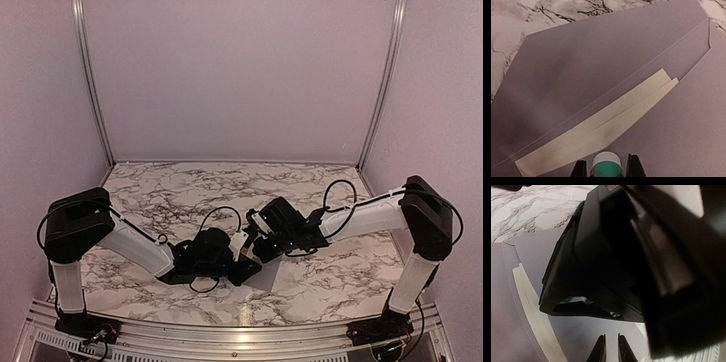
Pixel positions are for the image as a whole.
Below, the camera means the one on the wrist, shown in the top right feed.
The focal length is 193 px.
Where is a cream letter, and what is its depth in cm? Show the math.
Pixel: (603, 125)
Edges: (592, 116), (609, 144)
Span in the image = √((609 − 592)² + (144 − 116)²) = 33 px
Actual span ≈ 2.2 cm
Depth = focal length × actual span ÷ span in the image = 193 × 2.2 ÷ 33 = 12.9 cm
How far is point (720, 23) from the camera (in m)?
0.119
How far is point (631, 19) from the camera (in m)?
0.128
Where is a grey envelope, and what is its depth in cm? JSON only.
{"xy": [592, 67], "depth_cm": 12.7}
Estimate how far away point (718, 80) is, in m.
0.114
